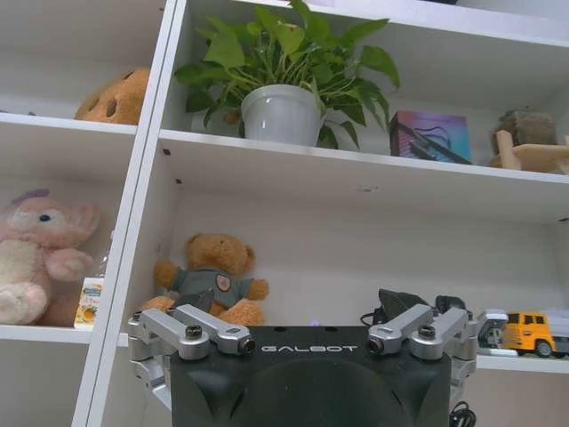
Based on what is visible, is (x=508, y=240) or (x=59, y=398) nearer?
(x=59, y=398)

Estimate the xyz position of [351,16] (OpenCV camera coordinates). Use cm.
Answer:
(14.5, -40.5, 69.9)

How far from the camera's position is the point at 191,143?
62.1 cm

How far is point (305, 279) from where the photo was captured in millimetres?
801

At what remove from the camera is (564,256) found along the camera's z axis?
85.0cm

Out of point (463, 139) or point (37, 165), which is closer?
point (37, 165)

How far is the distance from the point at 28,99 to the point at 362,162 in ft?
2.727

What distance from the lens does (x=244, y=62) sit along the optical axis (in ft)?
2.254

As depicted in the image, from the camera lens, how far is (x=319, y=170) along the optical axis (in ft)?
2.244

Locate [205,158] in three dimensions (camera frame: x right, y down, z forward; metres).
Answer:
(-0.143, -0.111, 0.669)

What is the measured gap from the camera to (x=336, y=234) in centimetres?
84.1

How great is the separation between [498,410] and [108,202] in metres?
0.988

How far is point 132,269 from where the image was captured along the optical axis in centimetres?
54.6

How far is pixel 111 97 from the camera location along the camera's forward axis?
0.703 metres

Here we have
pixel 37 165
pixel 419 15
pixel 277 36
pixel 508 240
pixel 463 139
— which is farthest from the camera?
pixel 419 15

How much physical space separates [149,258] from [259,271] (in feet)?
0.836

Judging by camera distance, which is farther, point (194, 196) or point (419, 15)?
point (419, 15)

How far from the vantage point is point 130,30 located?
80.8 cm

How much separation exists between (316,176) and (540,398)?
27.80 inches

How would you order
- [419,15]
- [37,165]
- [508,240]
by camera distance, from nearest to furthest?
[37,165] → [508,240] → [419,15]

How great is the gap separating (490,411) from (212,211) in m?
0.761

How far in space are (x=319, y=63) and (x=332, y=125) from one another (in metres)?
0.242

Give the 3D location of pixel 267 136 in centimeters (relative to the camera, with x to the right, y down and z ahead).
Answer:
(-2.4, -15.2, 66.2)
